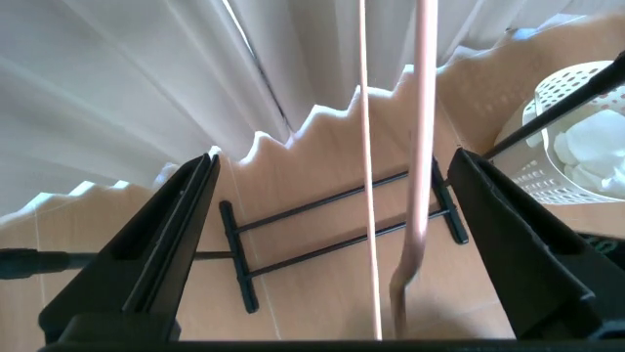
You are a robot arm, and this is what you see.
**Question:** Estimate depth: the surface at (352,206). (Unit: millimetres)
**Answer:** About 1141 millimetres from the camera.

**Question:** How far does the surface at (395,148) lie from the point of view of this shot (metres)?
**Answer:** Roughly 1.172 metres.

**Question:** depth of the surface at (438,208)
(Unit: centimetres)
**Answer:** It's roughly 109.4 centimetres from the lens.

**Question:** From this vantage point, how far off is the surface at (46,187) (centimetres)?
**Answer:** I'd estimate 112.3 centimetres.

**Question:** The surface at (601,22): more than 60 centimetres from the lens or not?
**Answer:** yes

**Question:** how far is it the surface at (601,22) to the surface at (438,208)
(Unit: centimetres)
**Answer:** Looks like 96.5 centimetres.

